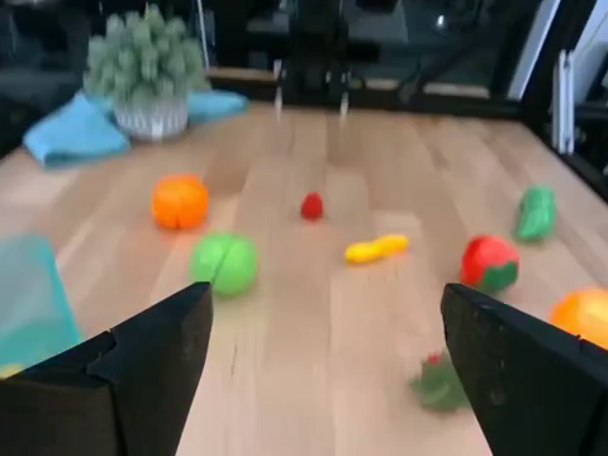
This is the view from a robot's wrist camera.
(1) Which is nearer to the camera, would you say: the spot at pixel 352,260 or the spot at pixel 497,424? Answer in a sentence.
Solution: In the comparison between the spot at pixel 352,260 and the spot at pixel 497,424, the closer to the camera is the spot at pixel 497,424.
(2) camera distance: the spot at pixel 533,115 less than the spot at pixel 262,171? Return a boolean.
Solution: false
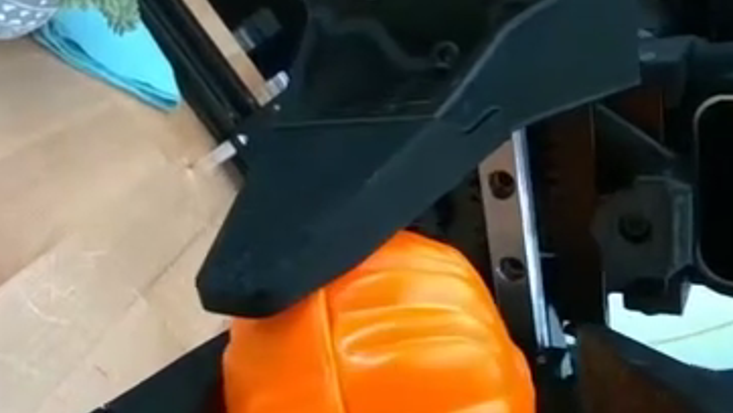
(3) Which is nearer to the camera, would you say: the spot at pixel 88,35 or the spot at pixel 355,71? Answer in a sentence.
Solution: In the comparison between the spot at pixel 88,35 and the spot at pixel 355,71, the closer to the camera is the spot at pixel 355,71.
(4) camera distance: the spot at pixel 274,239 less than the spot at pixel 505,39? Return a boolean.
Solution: true
